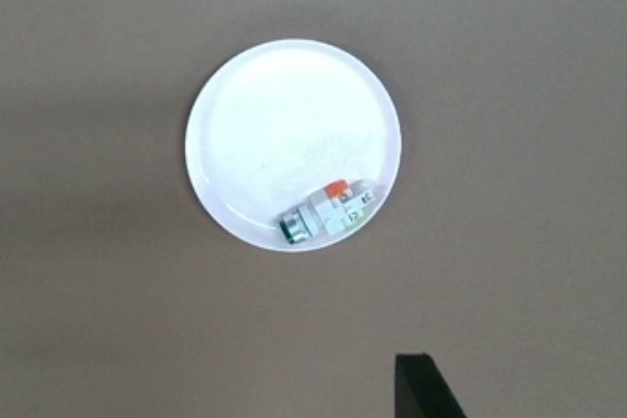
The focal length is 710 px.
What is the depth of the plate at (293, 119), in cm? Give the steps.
Real span ~ 18.4 cm
Edge pixels: (186, 146), (400, 146)
Span in the image = 400 - 186 = 214 px
Distance from the camera = focal length * real span / span in the image = 710 * 18.4 / 214 = 61.0 cm
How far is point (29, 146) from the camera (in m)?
0.619
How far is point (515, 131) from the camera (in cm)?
61.7
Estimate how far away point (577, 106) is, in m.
0.614
